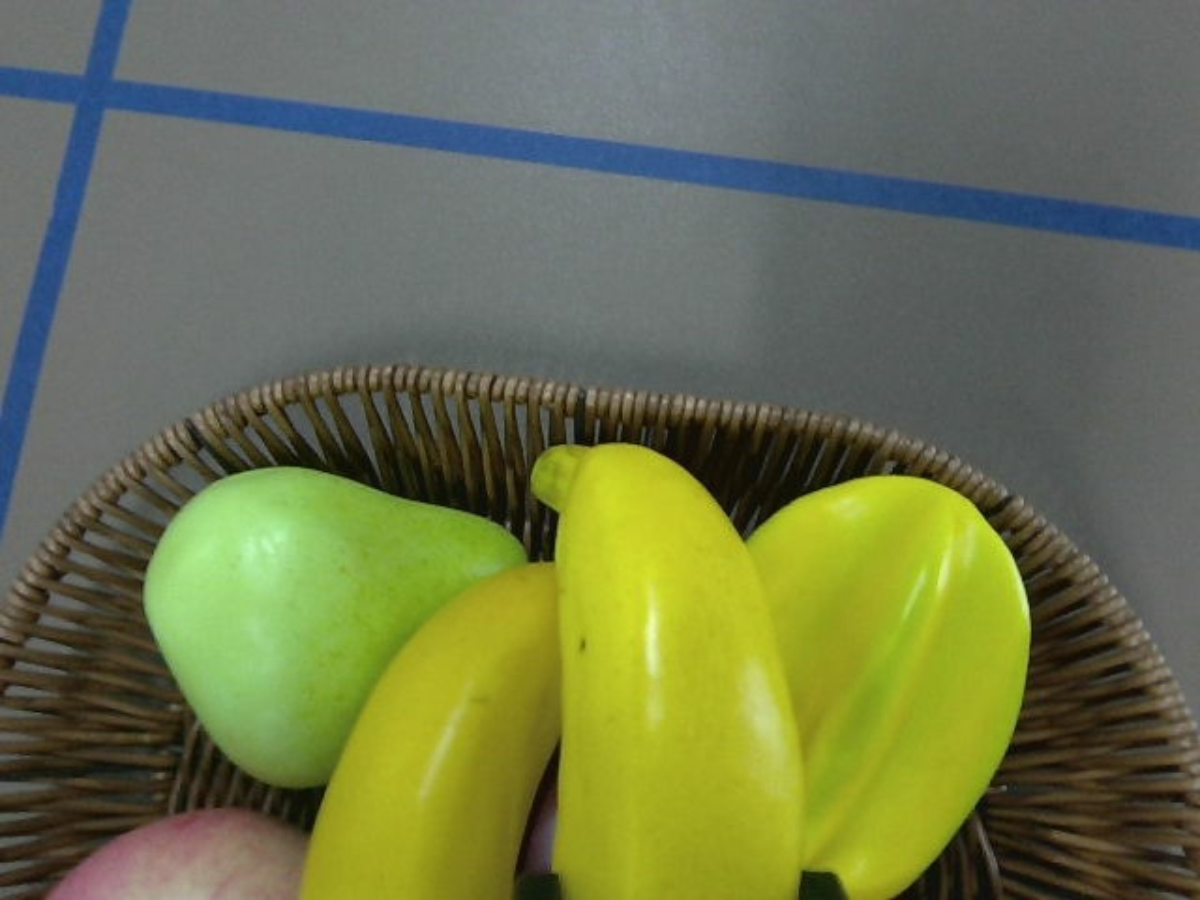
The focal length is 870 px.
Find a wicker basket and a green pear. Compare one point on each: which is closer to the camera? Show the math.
Wicker basket: at (434, 402), depth ≈ 22.5 cm
Green pear: at (302, 600), depth ≈ 19.2 cm
Comparison: 19.2 < 22.5
Closer: green pear
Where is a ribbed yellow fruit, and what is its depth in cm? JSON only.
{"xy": [900, 657], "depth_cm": 16.1}
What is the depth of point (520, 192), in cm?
28.5
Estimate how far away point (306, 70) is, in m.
0.295
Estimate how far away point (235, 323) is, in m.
0.285
